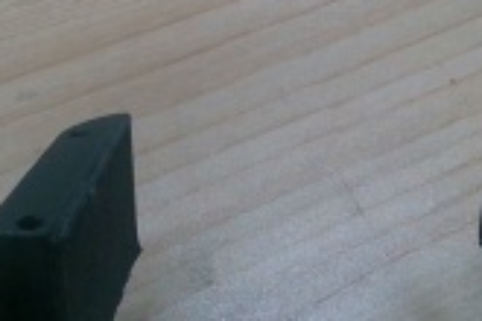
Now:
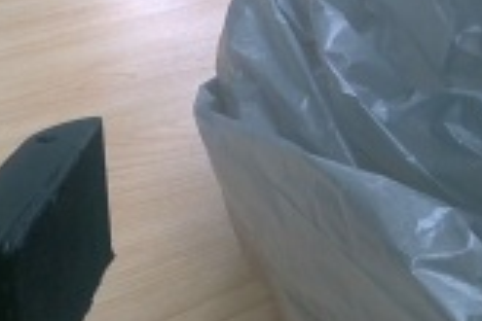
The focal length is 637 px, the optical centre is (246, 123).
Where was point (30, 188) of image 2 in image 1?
on the gripper
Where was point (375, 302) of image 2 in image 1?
out of view
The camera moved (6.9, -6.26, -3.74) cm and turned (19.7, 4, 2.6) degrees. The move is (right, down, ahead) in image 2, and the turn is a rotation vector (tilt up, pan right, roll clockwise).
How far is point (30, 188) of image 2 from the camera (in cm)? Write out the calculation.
Match in image 1: it moves with the camera, so can't triangulate
Depth ≈ 7.7 cm
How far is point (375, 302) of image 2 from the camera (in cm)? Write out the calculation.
Match in image 1: out of view, so can't triangulate
Depth ≈ 12.1 cm
